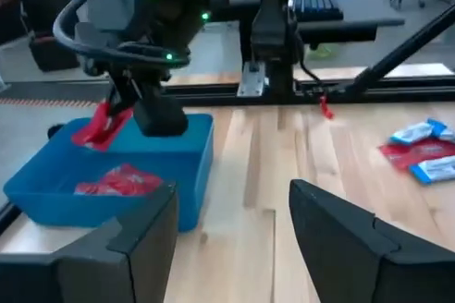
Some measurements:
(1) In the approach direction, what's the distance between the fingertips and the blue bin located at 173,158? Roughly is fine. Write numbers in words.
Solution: Thirty-six centimetres.
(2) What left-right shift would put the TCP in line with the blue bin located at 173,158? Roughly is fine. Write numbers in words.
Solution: Left: seven centimetres.
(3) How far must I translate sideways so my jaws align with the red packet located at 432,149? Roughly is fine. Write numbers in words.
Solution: Right: thirty-one centimetres.
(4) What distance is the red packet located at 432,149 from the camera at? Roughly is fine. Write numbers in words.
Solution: Forty-two centimetres.
